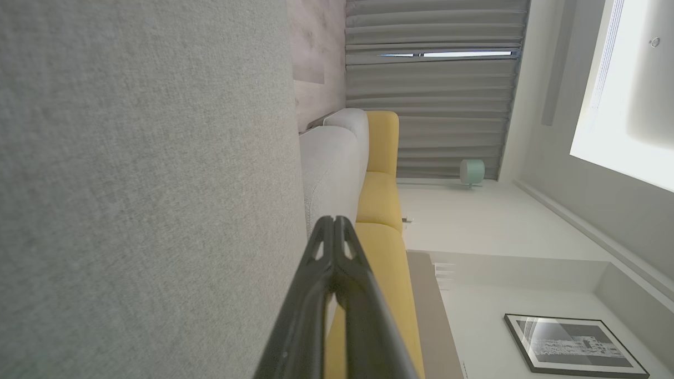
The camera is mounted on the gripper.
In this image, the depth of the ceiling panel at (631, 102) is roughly 6.7 ft.
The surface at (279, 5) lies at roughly 1.0 ft from the camera.
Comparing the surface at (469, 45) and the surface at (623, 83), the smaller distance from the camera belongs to the surface at (623, 83).
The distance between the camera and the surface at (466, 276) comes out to 6.7 ft.
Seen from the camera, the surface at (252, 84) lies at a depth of 0.7 ft.
